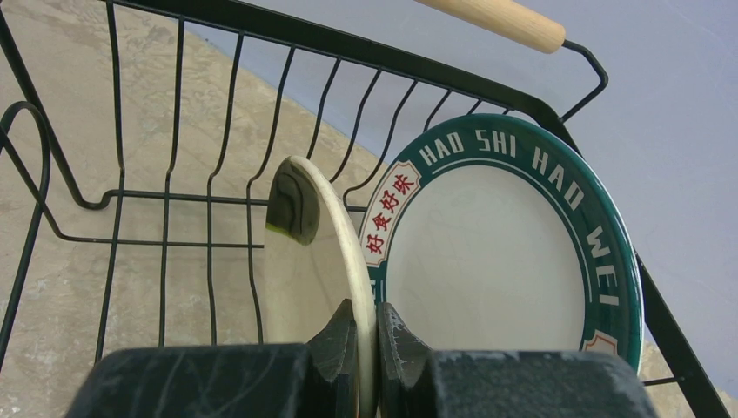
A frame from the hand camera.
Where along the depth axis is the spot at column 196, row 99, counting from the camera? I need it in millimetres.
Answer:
328
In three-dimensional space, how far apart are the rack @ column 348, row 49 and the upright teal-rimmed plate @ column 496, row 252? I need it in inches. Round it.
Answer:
5
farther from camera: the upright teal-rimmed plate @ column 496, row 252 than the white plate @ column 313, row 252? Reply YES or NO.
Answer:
YES
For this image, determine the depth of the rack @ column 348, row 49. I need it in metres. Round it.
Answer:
0.21
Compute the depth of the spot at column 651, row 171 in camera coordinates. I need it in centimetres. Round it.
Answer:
33
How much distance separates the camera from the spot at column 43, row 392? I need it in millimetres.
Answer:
191
